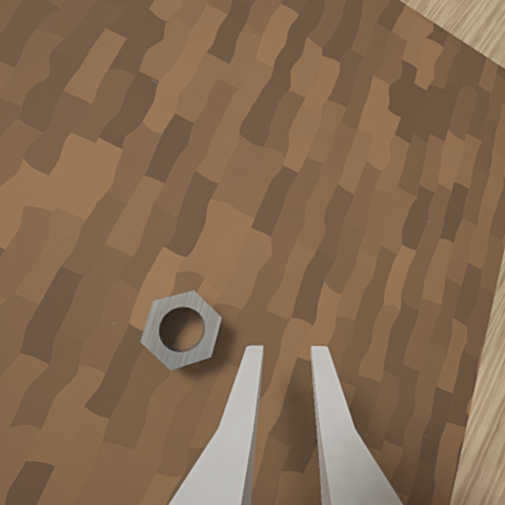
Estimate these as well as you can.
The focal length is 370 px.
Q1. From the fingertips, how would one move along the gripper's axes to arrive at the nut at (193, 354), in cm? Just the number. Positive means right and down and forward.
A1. -4.3, 1.6, 1.8

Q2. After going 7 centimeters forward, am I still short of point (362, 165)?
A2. Yes

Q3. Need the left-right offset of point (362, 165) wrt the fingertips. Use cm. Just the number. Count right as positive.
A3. 4.7

